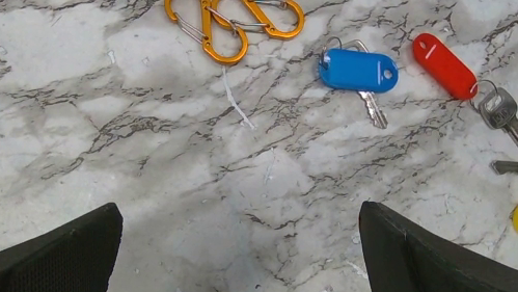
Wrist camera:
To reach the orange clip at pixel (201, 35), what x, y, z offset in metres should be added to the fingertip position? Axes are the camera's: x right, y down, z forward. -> -0.024, -0.085, 0.067
